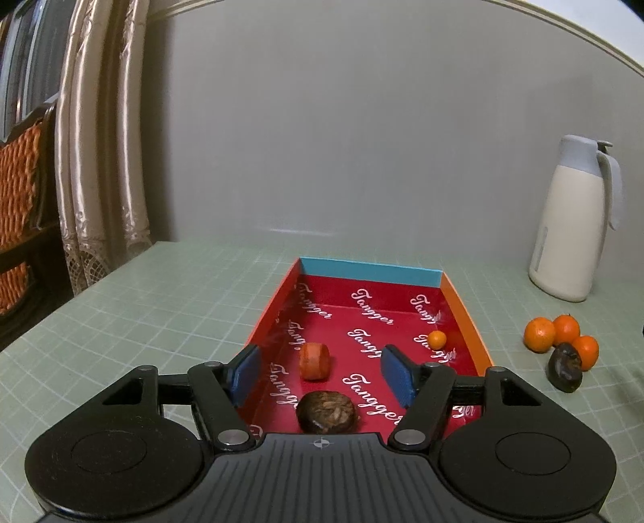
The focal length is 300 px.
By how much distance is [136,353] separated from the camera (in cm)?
24.6

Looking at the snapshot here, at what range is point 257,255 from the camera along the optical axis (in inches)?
19.20

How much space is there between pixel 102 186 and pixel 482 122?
72.8cm

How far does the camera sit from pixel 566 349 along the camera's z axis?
21.7 cm

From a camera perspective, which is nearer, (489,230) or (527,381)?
(527,381)

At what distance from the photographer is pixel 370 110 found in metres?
0.448

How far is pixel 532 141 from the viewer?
1.316 feet

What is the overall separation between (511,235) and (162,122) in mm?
740

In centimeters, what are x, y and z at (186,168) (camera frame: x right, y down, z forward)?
(-27.6, -22.4, 54.5)

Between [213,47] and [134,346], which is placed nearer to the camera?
[134,346]

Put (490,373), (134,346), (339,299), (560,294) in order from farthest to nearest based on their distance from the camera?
(560,294) → (339,299) → (134,346) → (490,373)

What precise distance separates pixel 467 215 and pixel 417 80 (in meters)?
0.254

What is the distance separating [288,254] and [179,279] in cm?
18.4

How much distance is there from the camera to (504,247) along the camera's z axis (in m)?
0.488

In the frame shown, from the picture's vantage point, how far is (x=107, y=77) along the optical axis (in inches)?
15.23

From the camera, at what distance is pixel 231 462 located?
5.1 centimetres

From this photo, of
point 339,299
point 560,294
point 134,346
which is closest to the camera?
point 134,346

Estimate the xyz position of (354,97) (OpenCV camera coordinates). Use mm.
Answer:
(56, -306, 444)

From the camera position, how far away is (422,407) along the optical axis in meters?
0.073

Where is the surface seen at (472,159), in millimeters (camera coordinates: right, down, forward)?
(262, -204, 444)

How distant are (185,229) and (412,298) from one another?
0.498m

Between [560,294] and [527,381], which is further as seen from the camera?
[560,294]

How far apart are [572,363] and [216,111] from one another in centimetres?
66.3
